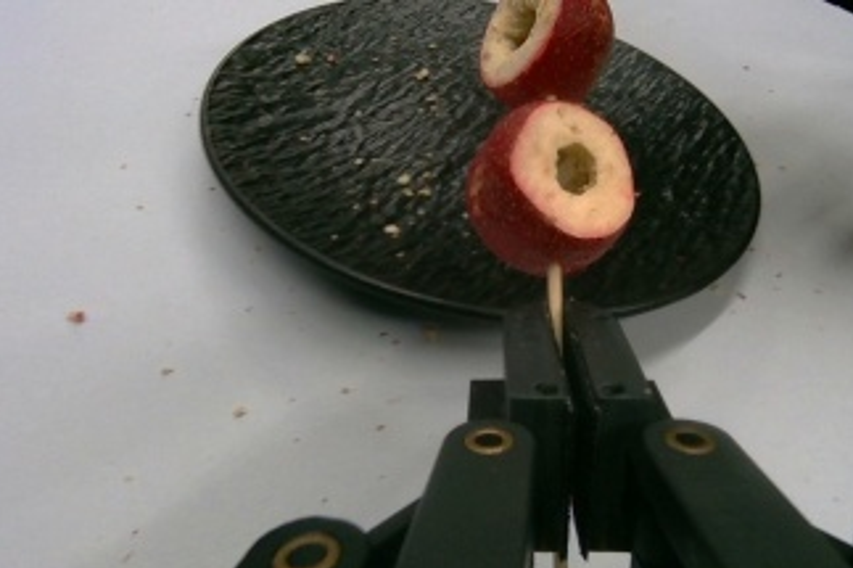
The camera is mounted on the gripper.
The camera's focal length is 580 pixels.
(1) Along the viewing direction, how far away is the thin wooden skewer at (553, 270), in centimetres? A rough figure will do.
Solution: 10 cm
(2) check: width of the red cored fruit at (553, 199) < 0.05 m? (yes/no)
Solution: yes
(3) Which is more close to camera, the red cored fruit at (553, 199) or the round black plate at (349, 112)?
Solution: the red cored fruit
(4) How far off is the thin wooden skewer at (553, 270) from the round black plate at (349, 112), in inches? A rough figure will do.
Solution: 6 in
